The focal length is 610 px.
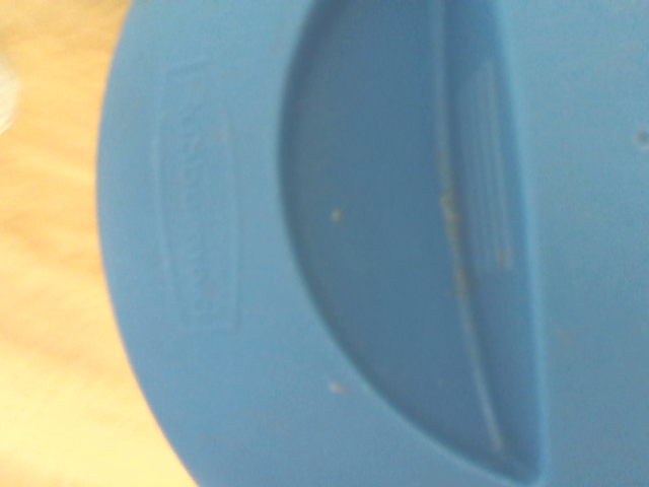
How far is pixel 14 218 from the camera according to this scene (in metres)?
0.376

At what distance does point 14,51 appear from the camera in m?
0.380

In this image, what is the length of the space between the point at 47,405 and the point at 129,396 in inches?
1.87

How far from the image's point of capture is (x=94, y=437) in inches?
14.79

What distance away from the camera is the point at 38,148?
38.0 cm

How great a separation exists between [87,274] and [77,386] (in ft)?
0.221

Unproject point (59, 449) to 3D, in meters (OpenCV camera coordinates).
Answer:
(-0.160, 0.127, 0.372)

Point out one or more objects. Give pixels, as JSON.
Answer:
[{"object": "blue lid", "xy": [335, 244]}]

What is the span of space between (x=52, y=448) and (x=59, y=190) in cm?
15.6

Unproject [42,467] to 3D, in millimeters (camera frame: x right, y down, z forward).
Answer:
(-169, 136, 369)

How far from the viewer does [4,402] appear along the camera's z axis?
0.369m

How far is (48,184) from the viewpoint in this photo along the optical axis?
380 millimetres

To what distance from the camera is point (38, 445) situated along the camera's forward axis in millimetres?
369

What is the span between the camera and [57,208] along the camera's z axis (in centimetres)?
38.0

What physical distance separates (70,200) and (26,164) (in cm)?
3.3
